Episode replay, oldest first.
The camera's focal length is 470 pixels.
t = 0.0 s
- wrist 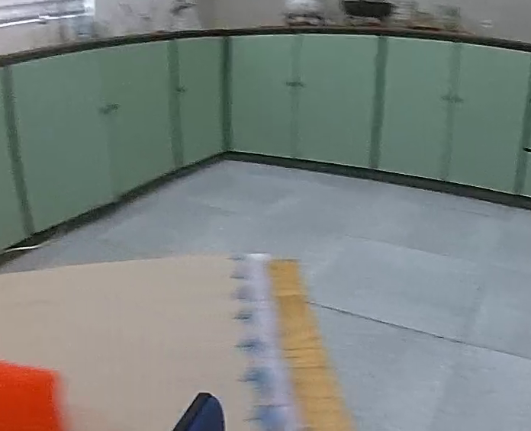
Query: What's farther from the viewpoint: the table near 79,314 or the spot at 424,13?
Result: Between the table near 79,314 and the spot at 424,13, the one lying at greater depth is the spot at 424,13.
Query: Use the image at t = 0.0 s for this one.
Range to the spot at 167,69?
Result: The image puts the spot at 167,69 at a depth of 2.2 m.
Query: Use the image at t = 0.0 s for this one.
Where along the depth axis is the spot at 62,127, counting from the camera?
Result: The z-distance from the camera to the spot at 62,127 is 1.8 m.
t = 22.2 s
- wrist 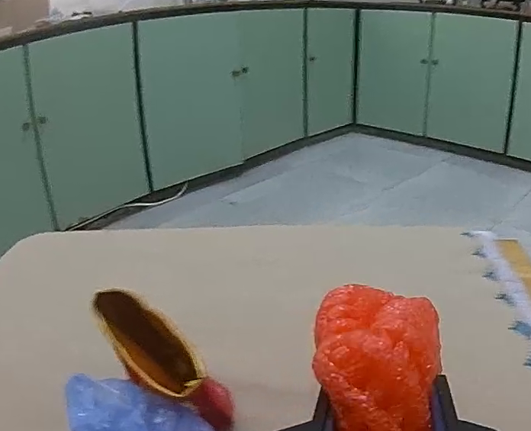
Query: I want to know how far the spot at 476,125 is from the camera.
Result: The spot at 476,125 has a depth from the camera of 2.1 m.
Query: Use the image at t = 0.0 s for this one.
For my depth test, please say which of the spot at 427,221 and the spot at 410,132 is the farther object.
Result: Between the spot at 410,132 and the spot at 427,221, the one that lies farther from the camera is the spot at 410,132.
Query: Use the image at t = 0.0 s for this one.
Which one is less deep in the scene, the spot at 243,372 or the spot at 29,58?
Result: Of the spot at 243,372 and the spot at 29,58, nearest the camera position is the spot at 243,372.
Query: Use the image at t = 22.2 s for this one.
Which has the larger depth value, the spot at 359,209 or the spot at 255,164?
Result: Between the spot at 359,209 and the spot at 255,164, the more distant from the lens is the spot at 255,164.
